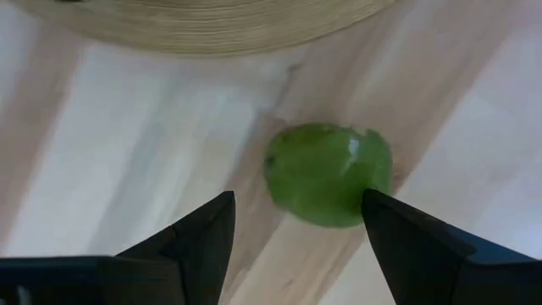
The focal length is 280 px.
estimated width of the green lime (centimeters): 6
